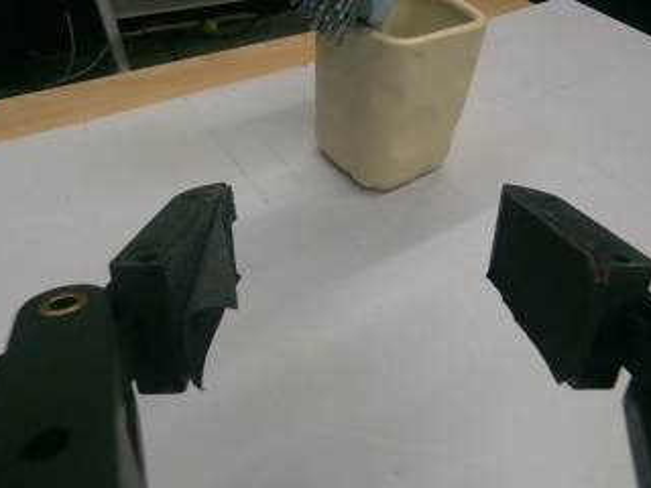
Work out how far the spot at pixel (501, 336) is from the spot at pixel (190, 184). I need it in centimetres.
22.3
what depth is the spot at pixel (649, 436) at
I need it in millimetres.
66
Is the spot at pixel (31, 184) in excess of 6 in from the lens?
Yes.
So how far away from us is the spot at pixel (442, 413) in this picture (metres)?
0.208
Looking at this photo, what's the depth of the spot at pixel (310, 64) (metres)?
0.430
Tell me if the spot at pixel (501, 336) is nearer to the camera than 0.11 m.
No.
